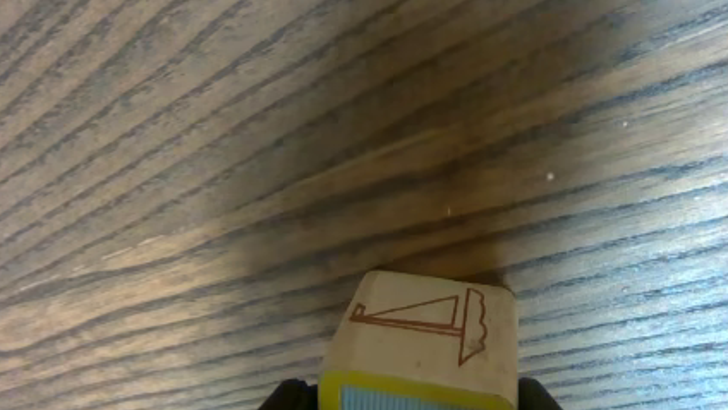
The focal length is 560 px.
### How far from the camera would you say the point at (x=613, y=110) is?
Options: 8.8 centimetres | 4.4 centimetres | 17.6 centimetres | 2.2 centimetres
8.8 centimetres

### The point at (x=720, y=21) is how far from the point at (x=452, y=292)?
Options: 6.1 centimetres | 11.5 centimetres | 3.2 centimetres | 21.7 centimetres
6.1 centimetres

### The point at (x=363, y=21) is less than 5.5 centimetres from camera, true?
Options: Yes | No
No

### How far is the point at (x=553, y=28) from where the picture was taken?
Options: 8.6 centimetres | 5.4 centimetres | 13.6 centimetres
8.6 centimetres

